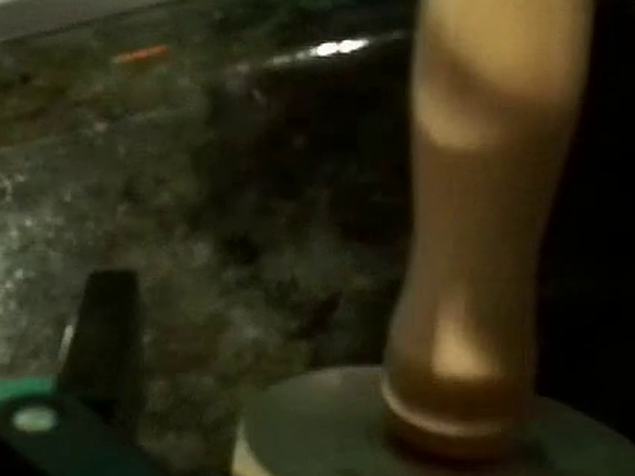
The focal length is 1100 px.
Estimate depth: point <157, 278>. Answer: 7.7 inches
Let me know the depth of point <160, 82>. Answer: 7.4 inches
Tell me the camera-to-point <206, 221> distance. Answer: 7.6 inches
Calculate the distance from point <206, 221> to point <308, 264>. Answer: 0.8 inches
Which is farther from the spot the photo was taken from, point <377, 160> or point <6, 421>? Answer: point <377, 160>
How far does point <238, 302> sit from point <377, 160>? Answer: 1.4 inches
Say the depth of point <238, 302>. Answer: 7.7 inches
